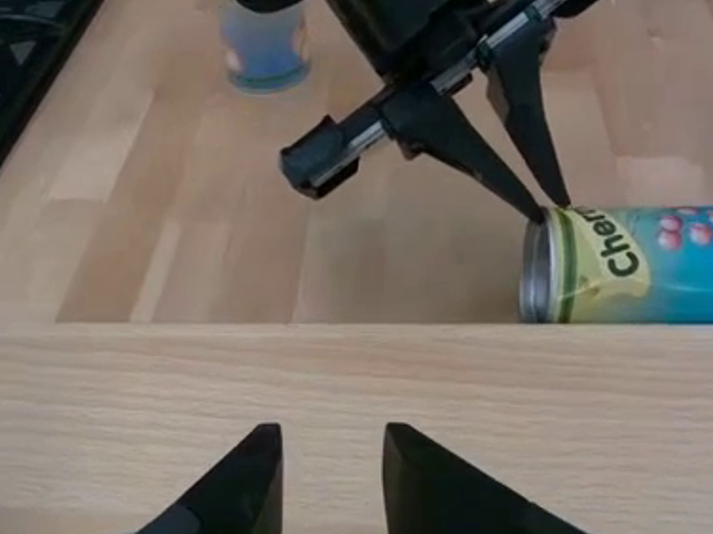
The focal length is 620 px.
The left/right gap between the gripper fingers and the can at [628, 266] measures 14cm to the right.
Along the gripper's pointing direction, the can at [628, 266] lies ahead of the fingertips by 15cm.
